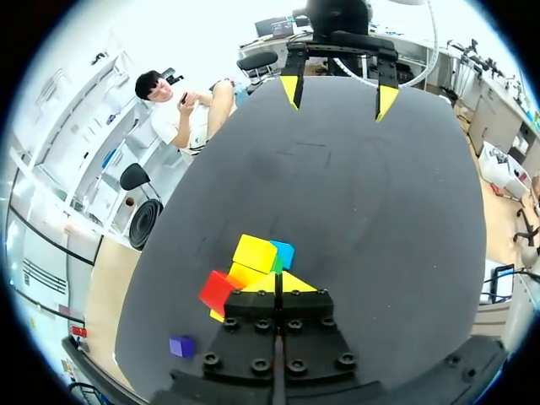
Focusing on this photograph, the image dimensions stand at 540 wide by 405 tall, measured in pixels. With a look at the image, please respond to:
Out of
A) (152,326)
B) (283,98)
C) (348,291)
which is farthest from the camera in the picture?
(283,98)

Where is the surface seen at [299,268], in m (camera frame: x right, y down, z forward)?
(0.030, 0.086, 0.233)

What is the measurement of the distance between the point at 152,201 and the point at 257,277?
1.006 m

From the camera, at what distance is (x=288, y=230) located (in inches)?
10.42

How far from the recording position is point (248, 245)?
0.562 feet

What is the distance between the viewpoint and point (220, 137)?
1.482 ft

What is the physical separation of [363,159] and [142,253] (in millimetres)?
535

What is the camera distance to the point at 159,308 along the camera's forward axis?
25.6 centimetres

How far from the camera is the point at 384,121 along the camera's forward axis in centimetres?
31.3

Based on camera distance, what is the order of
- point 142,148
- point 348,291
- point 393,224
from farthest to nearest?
point 142,148 → point 393,224 → point 348,291

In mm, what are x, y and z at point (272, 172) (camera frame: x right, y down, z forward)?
(-11, -64, 329)

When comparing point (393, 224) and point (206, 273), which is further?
point (206, 273)

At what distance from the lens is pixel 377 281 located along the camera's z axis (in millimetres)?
191

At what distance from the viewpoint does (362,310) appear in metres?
0.180

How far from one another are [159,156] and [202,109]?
942 millimetres

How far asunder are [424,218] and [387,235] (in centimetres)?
7.5

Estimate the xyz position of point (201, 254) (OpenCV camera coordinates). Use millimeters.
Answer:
(-138, 86, 290)

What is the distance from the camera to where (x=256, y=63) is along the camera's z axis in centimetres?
110.9

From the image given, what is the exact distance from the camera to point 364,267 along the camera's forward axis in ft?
0.677

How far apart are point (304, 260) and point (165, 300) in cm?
28.1

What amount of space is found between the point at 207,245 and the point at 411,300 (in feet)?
1.098

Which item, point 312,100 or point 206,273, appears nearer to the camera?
point 206,273

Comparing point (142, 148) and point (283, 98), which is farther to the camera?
point (142, 148)
